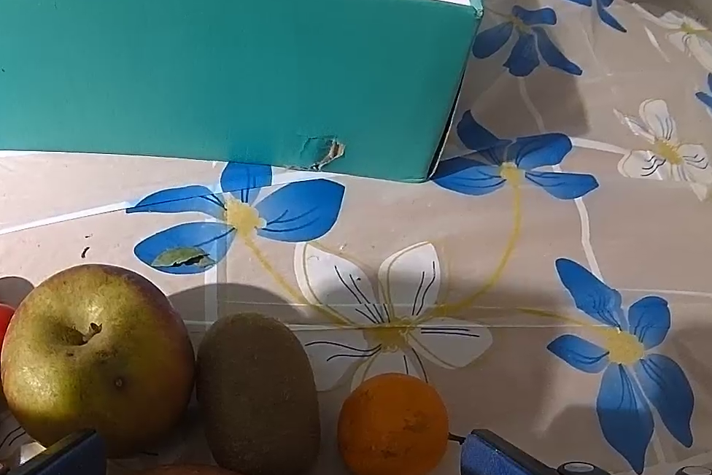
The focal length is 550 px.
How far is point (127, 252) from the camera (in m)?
0.252
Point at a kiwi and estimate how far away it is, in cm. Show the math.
Location: (256, 380)
Edge pixels: (200, 409), (314, 386)
Size in the image = √((314 − 200)² + (409 − 386)²) = 116 px
Physical size ≈ 4.2 cm
Distance = focal length × physical size ÷ size in the image = 550 × 4.2 ÷ 116 = 19.9 cm
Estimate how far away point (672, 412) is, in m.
0.218
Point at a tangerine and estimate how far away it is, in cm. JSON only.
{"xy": [393, 423], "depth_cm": 18.1}
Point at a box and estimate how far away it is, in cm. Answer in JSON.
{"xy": [268, 8], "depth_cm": 18.8}
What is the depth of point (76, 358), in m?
0.166
